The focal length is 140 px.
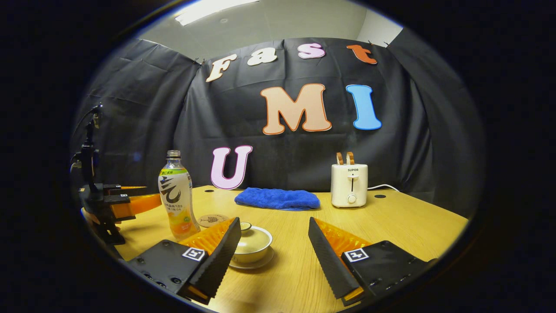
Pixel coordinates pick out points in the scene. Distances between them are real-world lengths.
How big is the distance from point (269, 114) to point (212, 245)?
79.6cm

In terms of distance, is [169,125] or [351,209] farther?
[169,125]

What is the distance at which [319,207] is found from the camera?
1.534 feet

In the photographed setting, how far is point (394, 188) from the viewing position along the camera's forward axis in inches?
21.18

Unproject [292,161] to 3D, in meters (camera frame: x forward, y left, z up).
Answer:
(0.752, -0.078, -0.008)

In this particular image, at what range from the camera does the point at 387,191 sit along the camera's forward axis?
0.536m

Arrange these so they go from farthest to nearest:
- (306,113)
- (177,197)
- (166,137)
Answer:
1. (166,137)
2. (306,113)
3. (177,197)

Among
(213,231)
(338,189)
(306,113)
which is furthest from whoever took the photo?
(306,113)

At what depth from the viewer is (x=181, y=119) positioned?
978 mm

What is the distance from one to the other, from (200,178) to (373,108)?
1.228 m

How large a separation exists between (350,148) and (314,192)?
32.6 centimetres

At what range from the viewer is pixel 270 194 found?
55.1 centimetres

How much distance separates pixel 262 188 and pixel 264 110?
1.746ft

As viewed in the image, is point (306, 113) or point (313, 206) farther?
point (306, 113)

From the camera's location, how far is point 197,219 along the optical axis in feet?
1.069

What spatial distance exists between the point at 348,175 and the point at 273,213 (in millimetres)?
282

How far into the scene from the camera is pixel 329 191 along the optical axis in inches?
27.42

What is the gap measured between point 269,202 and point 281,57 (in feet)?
3.730

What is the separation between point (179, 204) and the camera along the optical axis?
0.173 m

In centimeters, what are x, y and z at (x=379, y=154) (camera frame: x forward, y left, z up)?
(58.0, -51.7, 3.0)

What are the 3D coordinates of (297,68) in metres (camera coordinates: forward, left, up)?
(0.753, -0.127, 0.703)

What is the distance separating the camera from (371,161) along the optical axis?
60.0 cm

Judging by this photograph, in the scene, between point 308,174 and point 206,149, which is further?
point 206,149
